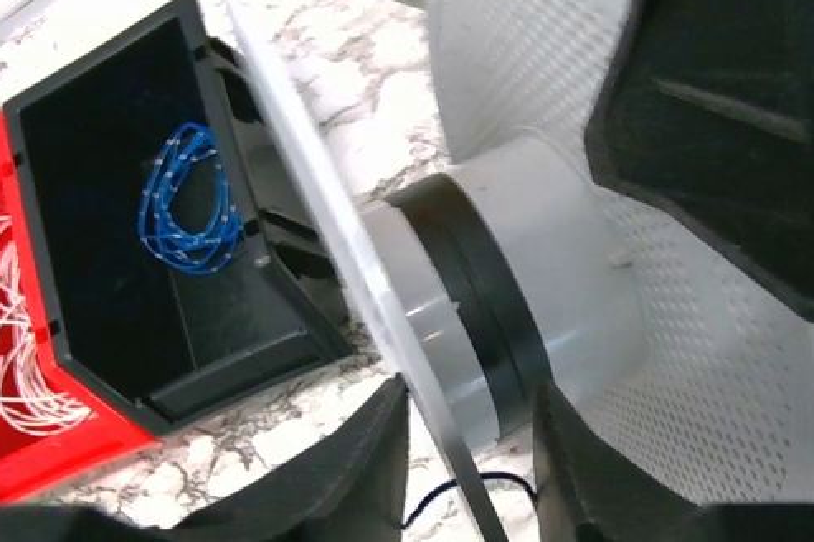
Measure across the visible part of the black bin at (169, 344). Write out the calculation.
Physical size ≈ 18.1 cm
Edge pixels: (80, 60), (234, 401)
Size in the image = sqrt((234 - 80)^2 + (401 - 60)^2) = 374 px
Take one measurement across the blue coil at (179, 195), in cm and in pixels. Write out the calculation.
Physical size ≈ 8.0 cm
Edge pixels: (163, 148), (206, 273)
Size in the image = sqrt((206 - 163)^2 + (273 - 148)^2) = 132 px
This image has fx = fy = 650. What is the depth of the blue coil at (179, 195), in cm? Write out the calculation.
Depth = focal length * physical size / size in the image = 650 * 8.0 / 132 = 39.4 cm
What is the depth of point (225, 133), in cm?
28.2
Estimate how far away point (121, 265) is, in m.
0.343
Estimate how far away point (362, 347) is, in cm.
33.8
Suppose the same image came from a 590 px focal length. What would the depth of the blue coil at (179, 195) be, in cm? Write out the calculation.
Depth = focal length * physical size / size in the image = 590 * 8.0 / 132 = 35.8 cm
